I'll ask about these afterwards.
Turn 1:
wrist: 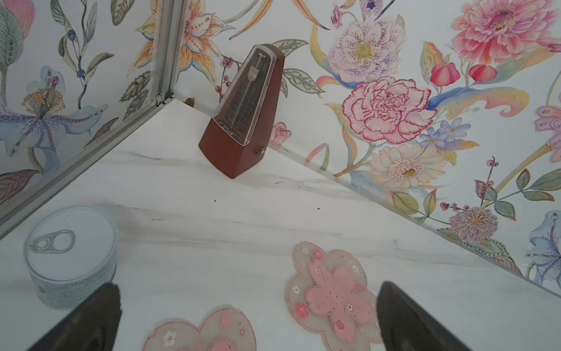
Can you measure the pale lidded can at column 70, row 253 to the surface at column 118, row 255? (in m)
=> 0.075 m
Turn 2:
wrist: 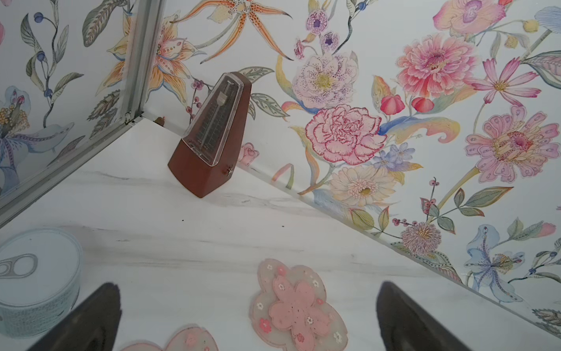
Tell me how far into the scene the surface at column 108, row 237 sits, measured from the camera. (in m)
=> 0.338 m
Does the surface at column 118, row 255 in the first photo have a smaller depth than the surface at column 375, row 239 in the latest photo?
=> Yes
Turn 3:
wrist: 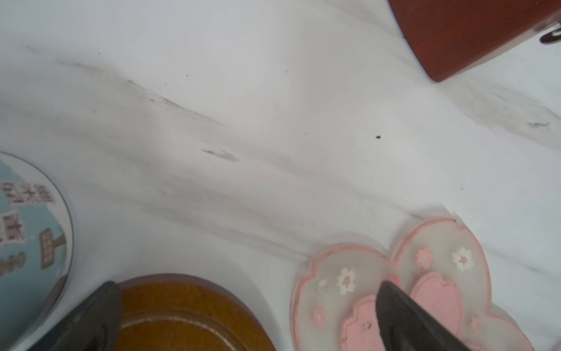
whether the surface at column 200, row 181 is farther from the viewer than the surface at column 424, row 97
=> No
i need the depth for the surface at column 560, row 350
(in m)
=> 0.189 m
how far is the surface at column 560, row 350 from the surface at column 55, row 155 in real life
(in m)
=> 0.290 m
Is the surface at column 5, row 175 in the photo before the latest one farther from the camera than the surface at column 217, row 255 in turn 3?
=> Yes
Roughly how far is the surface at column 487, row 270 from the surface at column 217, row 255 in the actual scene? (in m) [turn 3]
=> 0.160 m
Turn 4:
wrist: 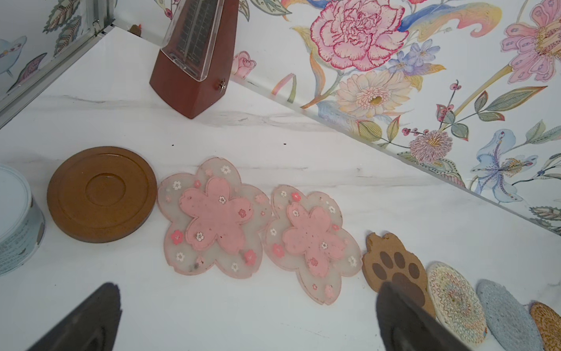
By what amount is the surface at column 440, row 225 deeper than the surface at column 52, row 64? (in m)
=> 0.166 m
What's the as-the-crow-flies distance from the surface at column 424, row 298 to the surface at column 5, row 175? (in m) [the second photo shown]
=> 0.748 m
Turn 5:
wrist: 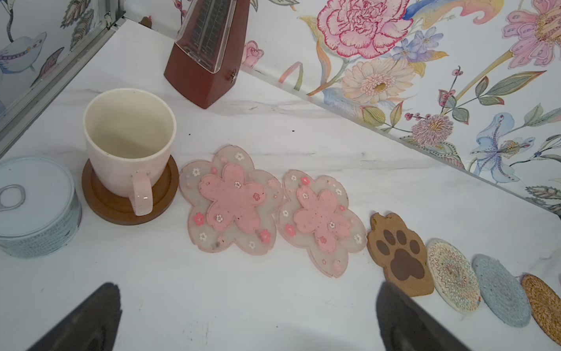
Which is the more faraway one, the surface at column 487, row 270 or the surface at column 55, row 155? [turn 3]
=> The surface at column 487, row 270
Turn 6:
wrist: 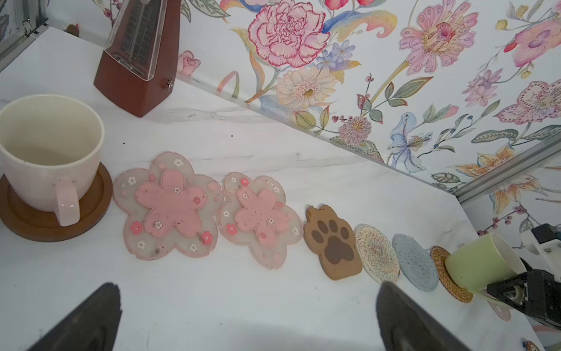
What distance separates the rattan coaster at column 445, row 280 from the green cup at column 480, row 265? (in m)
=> 0.072 m
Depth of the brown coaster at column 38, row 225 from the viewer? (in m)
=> 0.253 m
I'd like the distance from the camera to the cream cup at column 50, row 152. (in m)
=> 0.255 m
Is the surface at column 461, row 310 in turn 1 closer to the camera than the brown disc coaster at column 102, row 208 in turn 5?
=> No
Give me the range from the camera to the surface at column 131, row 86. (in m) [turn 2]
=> 0.527 m
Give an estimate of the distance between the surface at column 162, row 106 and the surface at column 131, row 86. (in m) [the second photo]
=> 0.074 m
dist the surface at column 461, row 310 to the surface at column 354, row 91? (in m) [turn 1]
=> 0.383 m
